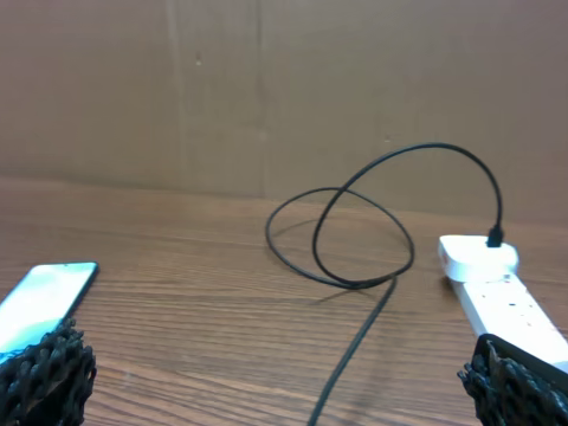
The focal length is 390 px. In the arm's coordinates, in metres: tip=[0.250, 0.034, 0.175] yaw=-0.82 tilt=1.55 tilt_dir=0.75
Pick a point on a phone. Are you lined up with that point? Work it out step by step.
Phone: at (46, 295)
Spot straight below the gripper: below the image
Offset right in the image ~ -0.252 m
Offset up in the image ~ 0.250 m
Image right, in the arm's axes = (cos(yaw), sin(yaw)) = (cos(-0.82), sin(-0.82)) = (0.682, -0.731)
Image up, in the arm's axes = (-sin(yaw), cos(yaw)) = (0.731, 0.682)
Move = offset right * image right + offset up * image up = -0.252 * (0.682, -0.731) + 0.250 * (0.731, 0.682) = (0.011, 0.355) m
Goal = tip + move = (0.250, 0.034) + (0.011, 0.355) = (0.261, 0.389) m
Length of the move = sqrt(0.011**2 + 0.355**2) = 0.355 m
Lined up (within 0.02 m)? 0.355 >= 0.02, so no
